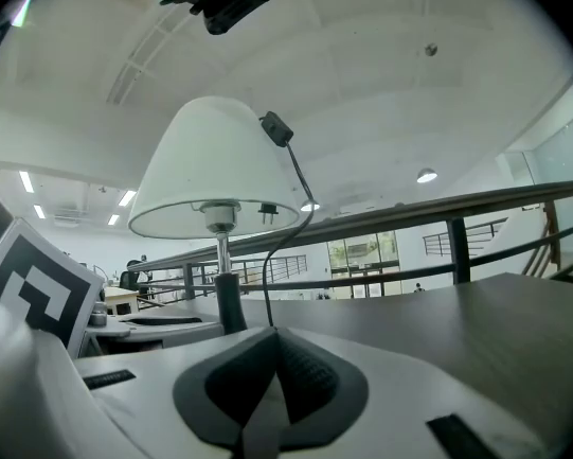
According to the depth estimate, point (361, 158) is 12.3 feet from the camera.
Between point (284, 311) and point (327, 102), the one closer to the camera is point (284, 311).
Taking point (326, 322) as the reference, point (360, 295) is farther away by 13.9 feet.
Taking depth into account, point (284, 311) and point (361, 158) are 14.2 feet apart.
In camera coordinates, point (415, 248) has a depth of 14.0 feet.
